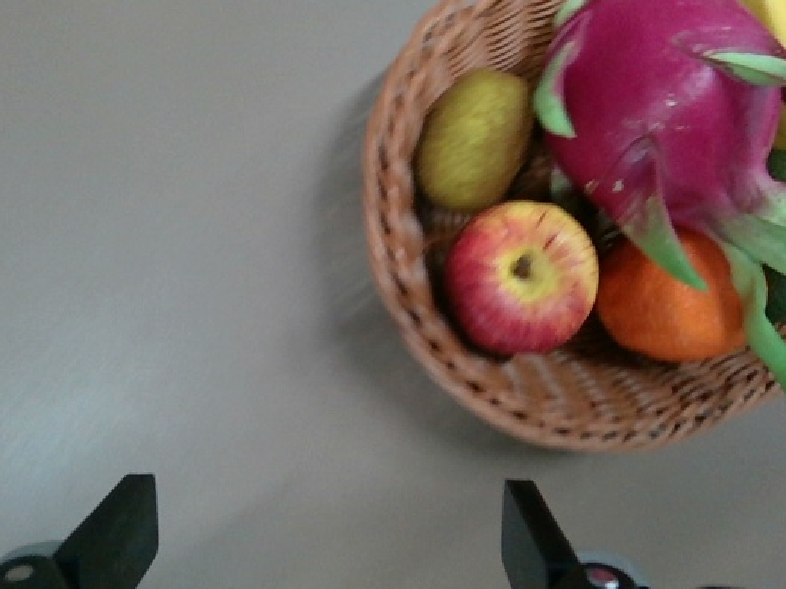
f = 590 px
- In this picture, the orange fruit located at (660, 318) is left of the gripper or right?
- Right!
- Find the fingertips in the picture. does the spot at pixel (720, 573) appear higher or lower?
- In the picture, the spot at pixel (720, 573) appears lower than the fingertips.
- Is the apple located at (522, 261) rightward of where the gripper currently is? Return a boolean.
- true
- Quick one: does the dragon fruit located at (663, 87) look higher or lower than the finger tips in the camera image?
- In the camera image, the dragon fruit located at (663, 87) appears higher than the finger tips.
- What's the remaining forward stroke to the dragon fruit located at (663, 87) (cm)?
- Still 8.0 centimeters.
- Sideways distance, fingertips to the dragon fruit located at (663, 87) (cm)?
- My estimate is 12.8 centimeters to the right.
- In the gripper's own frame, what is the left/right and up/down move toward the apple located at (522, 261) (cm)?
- Move the gripper 7.9 centimeters to the right and 6.6 centimeters up.
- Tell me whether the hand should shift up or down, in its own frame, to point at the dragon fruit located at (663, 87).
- Shift up.
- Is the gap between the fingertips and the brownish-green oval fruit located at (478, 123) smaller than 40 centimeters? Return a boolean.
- true
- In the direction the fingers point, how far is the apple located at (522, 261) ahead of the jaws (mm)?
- Around 101 millimeters to go.
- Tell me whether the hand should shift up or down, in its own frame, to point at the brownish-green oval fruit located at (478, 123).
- Go up.
